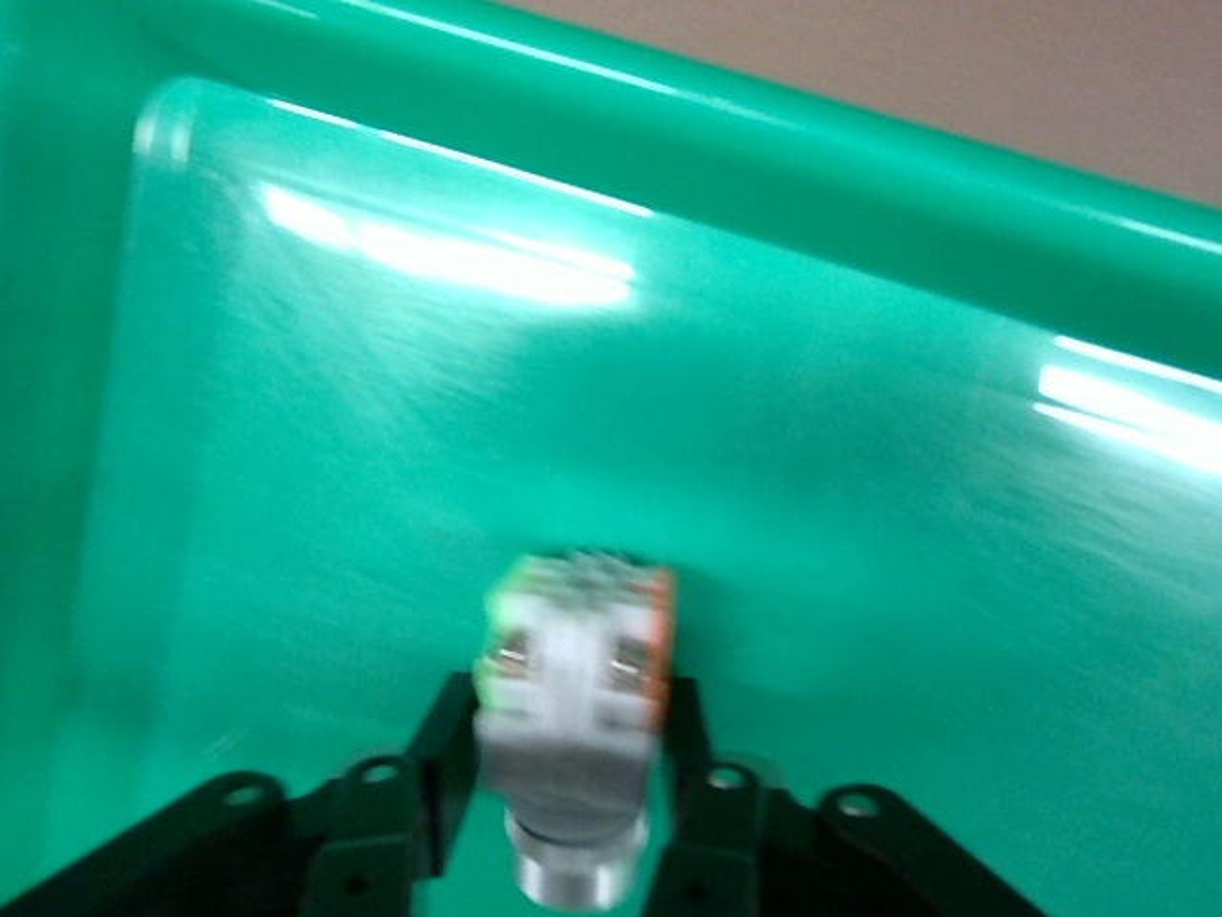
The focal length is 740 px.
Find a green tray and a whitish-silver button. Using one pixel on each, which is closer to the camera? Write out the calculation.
Green tray: pixel (573, 344), depth ≈ 14.8 cm
Whitish-silver button: pixel (573, 660), depth ≈ 12.7 cm
Compare the depths: 12.7 < 14.8
Closer to the camera: whitish-silver button
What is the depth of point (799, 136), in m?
0.115
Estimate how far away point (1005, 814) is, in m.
0.157
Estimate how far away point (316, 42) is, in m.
0.128
